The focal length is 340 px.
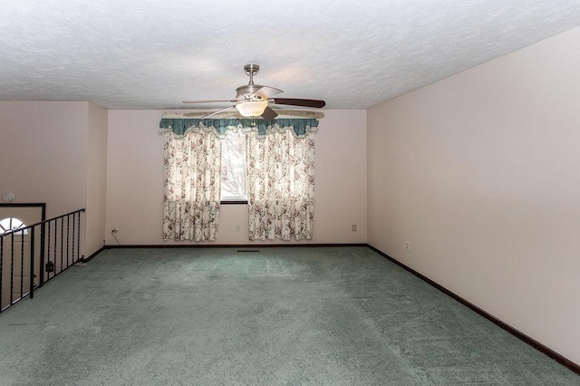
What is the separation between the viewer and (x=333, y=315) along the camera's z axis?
124 inches

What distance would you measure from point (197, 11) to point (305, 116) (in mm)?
3740

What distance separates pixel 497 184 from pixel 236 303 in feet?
8.85

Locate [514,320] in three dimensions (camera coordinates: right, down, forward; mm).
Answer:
(1863, 1058, 2836)

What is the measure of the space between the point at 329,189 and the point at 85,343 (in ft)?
14.0

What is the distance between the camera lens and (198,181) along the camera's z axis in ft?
19.1

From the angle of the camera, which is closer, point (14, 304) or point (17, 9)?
point (17, 9)

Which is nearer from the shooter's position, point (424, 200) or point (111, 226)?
point (424, 200)

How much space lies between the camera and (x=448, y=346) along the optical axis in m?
2.60

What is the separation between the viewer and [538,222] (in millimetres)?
2627

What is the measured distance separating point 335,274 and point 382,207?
1.57 meters

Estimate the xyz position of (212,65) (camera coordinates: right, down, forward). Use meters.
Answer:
(-0.75, -1.24, 3.31)

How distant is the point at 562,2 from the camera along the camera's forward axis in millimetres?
2021

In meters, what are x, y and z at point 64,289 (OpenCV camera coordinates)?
(-2.52, 1.08, 3.82)

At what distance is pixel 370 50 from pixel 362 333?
2378 millimetres

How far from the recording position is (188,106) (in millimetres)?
5426

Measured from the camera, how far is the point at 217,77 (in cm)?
372

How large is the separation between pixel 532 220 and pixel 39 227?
6114 mm

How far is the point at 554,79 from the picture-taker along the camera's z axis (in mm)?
2484

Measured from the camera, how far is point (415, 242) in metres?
4.47

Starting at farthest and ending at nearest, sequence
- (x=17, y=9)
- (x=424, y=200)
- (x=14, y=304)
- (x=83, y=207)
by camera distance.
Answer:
(x=83, y=207)
(x=424, y=200)
(x=14, y=304)
(x=17, y=9)

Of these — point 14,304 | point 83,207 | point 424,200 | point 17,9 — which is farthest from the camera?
point 83,207

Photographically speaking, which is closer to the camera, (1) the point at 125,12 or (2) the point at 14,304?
(1) the point at 125,12
